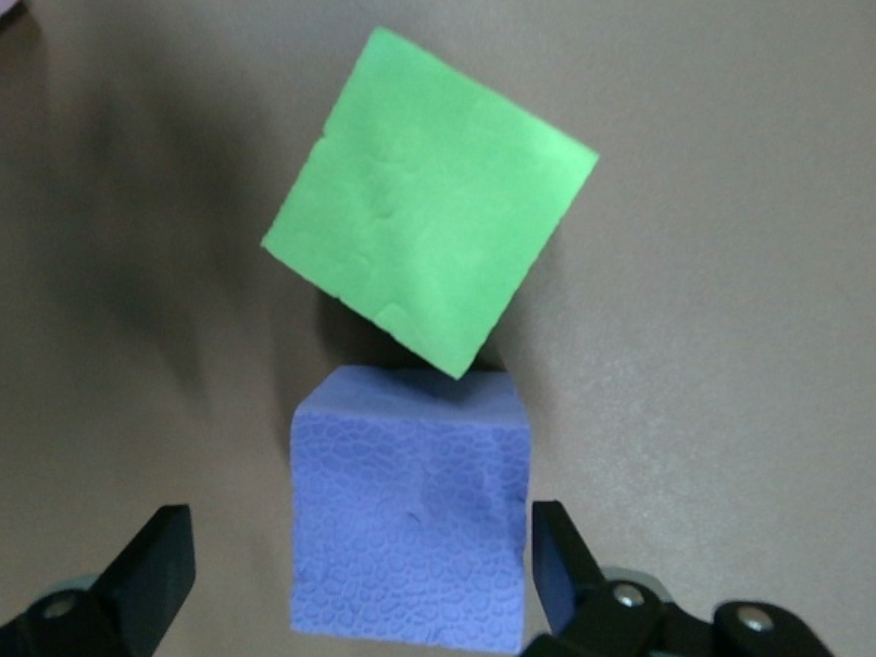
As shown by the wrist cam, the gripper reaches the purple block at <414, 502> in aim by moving up.
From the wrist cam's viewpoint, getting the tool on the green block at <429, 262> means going up.
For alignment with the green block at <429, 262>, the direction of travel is right.
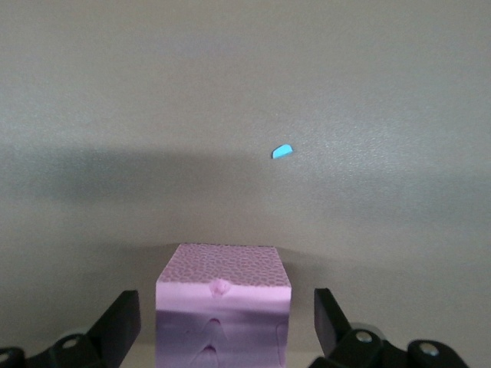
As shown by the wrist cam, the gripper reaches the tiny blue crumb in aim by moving up.
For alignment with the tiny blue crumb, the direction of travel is right.
